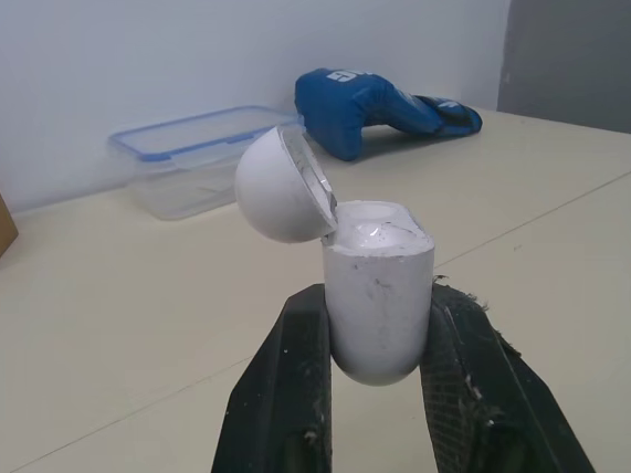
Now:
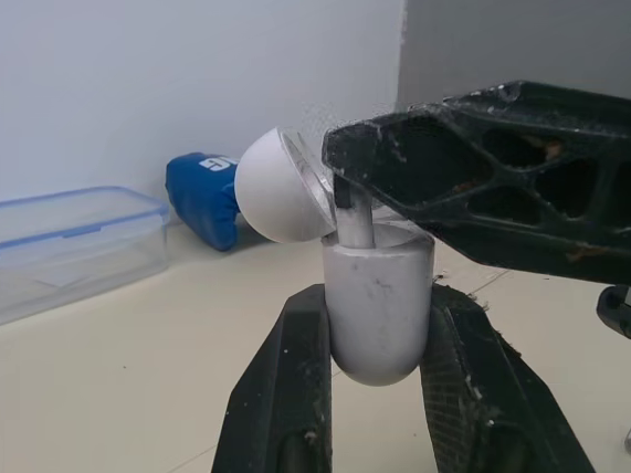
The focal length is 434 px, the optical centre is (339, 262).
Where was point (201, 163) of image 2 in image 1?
[329, 76]
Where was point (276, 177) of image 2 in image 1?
moved
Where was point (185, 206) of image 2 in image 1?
[314, 119]
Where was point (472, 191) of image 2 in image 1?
moved
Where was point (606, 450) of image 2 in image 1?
out of view
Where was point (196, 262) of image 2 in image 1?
[328, 171]
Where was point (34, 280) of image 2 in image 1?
[199, 186]
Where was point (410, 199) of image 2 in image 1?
moved
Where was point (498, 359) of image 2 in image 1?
on the gripper
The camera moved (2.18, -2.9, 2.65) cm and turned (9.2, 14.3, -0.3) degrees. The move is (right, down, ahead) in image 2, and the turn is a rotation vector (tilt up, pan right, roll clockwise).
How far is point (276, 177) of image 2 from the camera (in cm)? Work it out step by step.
Match in image 1: it moved, so can't triangulate
Depth ≈ 7.3 cm
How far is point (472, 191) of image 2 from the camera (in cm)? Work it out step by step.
Match in image 1: it moved, so can't triangulate
Depth ≈ 6.1 cm
